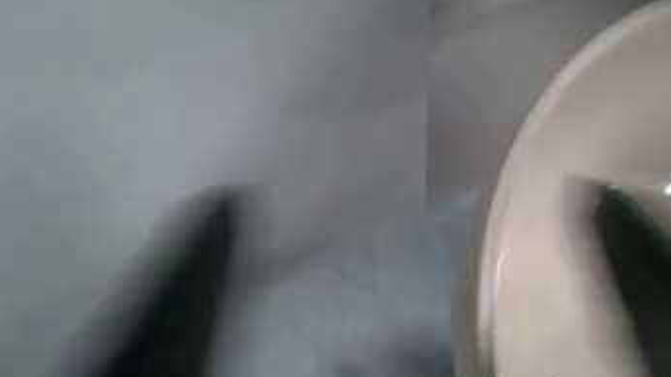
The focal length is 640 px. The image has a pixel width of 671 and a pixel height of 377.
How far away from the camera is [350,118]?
1.142 ft

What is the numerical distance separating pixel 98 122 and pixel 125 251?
5.37 inches

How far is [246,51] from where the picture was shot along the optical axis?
26.4cm

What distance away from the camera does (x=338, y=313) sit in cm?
67.1

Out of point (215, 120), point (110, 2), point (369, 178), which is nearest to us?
point (110, 2)

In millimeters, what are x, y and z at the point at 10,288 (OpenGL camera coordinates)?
(-181, -56, -362)

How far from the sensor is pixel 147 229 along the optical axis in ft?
1.204

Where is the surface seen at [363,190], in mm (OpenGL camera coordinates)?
(20, -2, -448)

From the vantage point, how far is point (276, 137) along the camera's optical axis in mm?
334

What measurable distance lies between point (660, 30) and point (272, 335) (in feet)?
1.872

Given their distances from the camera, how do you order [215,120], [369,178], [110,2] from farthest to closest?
[369,178], [215,120], [110,2]

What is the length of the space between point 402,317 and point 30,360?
1.147 feet

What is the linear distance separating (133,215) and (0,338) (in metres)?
0.166

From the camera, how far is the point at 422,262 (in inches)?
26.75

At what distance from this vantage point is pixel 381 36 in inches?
11.72

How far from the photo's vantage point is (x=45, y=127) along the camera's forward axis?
0.252 meters

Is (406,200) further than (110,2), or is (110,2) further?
(406,200)

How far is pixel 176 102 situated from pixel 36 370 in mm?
356

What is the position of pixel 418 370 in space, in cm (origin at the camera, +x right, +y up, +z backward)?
(8.6, -18.8, -64.6)

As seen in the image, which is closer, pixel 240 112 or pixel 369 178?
pixel 240 112

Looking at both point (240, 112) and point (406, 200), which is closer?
point (240, 112)

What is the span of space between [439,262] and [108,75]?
1.620 feet

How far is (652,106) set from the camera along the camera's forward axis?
172mm
